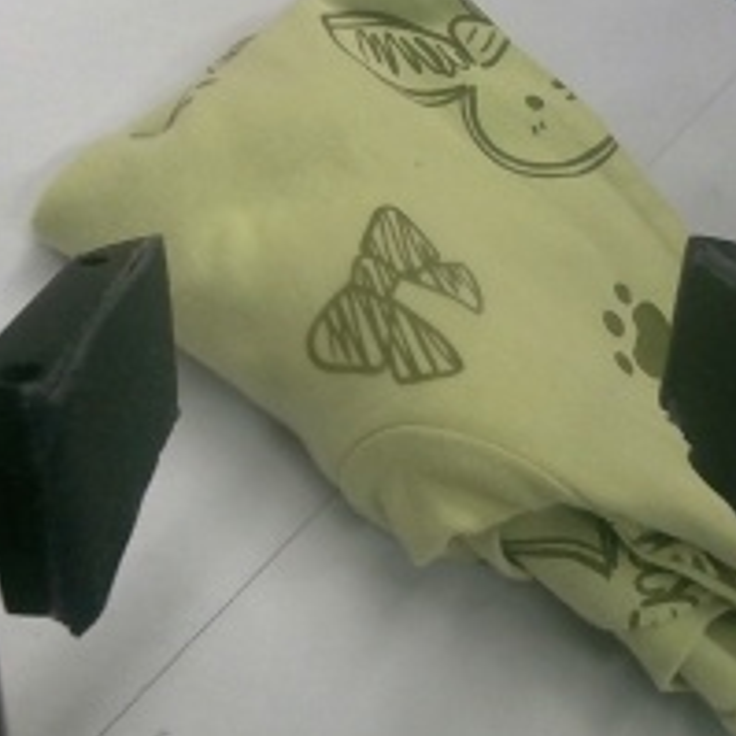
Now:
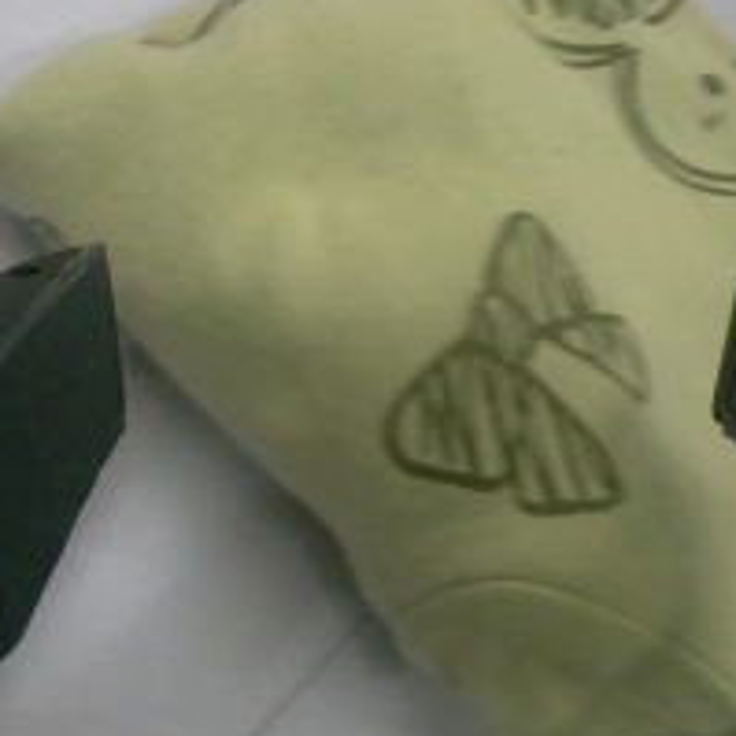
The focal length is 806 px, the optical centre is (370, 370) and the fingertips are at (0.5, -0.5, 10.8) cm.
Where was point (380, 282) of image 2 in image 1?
[295, 259]
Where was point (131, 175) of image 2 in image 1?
[135, 218]
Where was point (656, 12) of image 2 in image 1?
[488, 59]
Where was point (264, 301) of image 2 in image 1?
[224, 281]
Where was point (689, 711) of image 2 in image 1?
[520, 493]
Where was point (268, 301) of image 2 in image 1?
[226, 280]
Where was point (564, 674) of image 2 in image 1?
[438, 481]
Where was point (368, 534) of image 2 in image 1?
[308, 418]
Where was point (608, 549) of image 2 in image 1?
[455, 398]
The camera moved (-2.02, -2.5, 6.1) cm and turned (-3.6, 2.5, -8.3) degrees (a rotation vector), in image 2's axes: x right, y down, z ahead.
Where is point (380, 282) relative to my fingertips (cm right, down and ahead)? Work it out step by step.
In image 1: (295, 259)
Lens distortion: small
Corrected for the turn = (295, 259) rotated by (3.6, -2.5, 8.3) degrees = (279, 194)
Parallax in x = 279 - 380 = -101 px
Pixels from centre = 279 - 370 = -91 px
Depth = (focal length × move right - pixels from centre × move ahead) / parallax = (806 × (-2.02) - (-91) × 6.1) / (-101) = (-1628.12 - (-555.1)) / (-101) = -1073.02 / (-101) = 10.6 cm
Right of the camera = (x - centre x) × depth / focal length = (380 - 370) × 10.6 / 806 = 0.1 cm
Down from the camera = (y - centre y) × depth / focal length = (282 - 370) × 10.6 / 806 = -1.2 cm
From the fingertips = (right, down, depth) - fingertips = (0.1, -1.2, 10.6) - (0.5, -0.5, 10.8) = (-0.4, -0.7, -0.2) cm
Would closing now pinch that exact spot? yes
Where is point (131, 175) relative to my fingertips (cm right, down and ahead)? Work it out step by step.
In image 1: (135, 218)
Lens distortion: small
Corrected for the turn = (135, 218) rotated by (3.6, -2.5, 8.3) degrees = (121, 127)
Parallax in y = 127 - 175 = -48 px
Pixels from centre = 127 - 370 = -243 px
Depth = (focal length × move down - pixels from centre × move ahead) / parallax = (806 × (-2.5) - (-243) × 6.1) / (-48) = (-2015 - (-1482.3)) / (-48) = -532.7 / (-48) = 11.1 cm
Right of the camera = (x - centre x) × depth / focal length = (131 - 370) × 11.1 / 806 = -3.3 cm
Down from the camera = (y - centre y) × depth / focal length = (175 - 370) × 11.1 / 806 = -2.7 cm
From the fingertips = (right, down, depth) - fingertips = (-3.3, -2.7, 11.1) - (0.5, -0.5, 10.8) = (-3.8, -2.2, 0.3) cm
Would closing now pinch that exact spot? no
